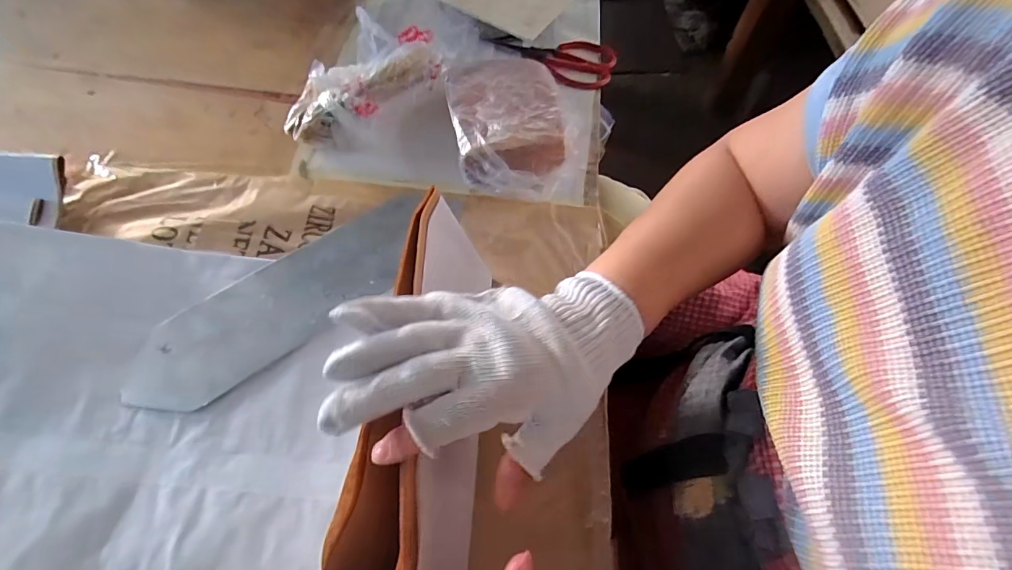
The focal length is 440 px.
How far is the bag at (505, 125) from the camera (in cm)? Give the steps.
Opposite edges: (504, 57), (504, 195)
Actual size ≈ 16.0 cm
Size in pixels = 195 − 57 = 138 px
Depth = focal length × actual size / size in pixels = 440 × 16.0 / 138 = 51.0 cm
